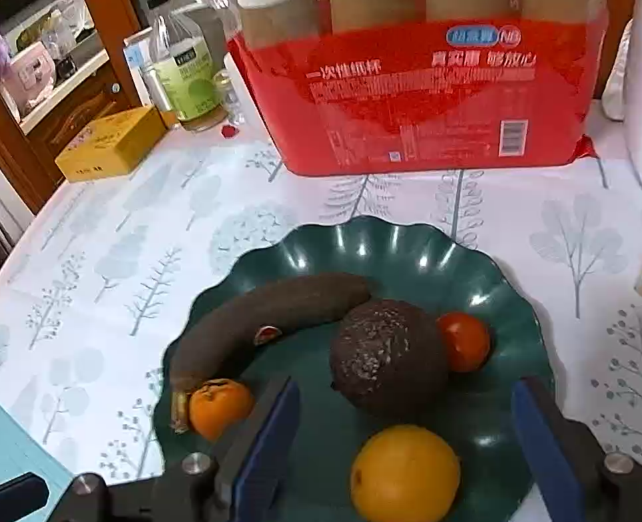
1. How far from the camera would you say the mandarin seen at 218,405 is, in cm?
I'd say 21.6 centimetres.
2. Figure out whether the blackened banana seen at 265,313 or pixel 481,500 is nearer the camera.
Pixel 481,500, it seems.
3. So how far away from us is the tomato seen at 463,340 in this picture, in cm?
20.5 centimetres, roughly.
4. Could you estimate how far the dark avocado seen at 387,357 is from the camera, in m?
About 0.182 metres from the camera.
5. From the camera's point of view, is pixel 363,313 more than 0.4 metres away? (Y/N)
N
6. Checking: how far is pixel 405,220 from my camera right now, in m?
0.313 metres or so.
